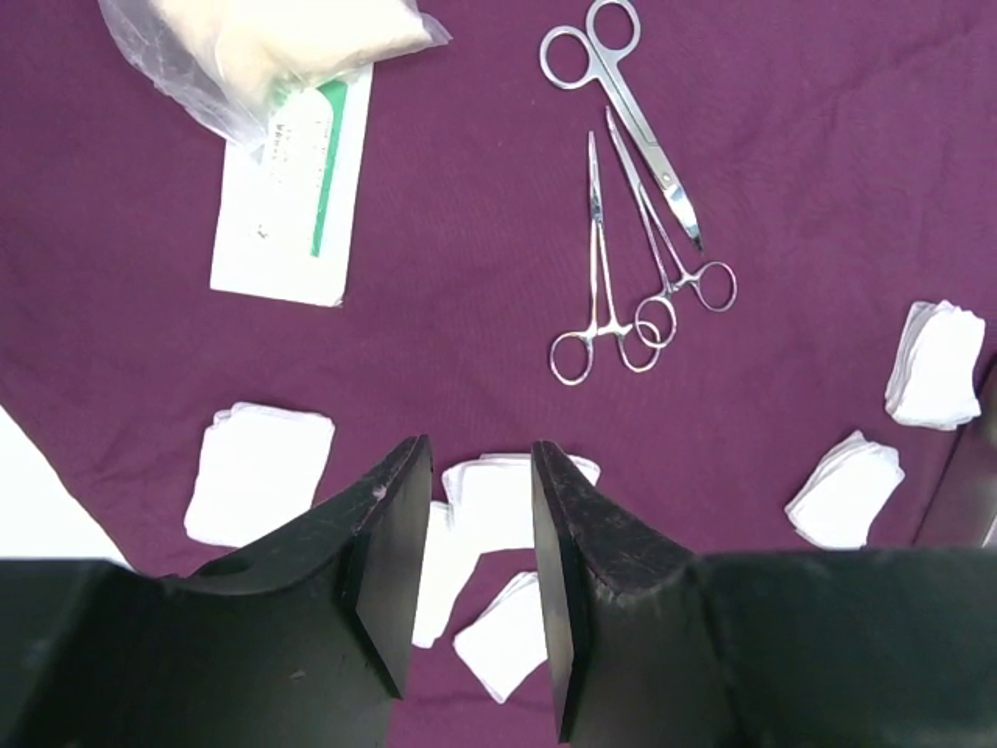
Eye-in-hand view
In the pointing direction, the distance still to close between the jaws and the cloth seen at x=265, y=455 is 8 cm.
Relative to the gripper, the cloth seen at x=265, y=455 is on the left.
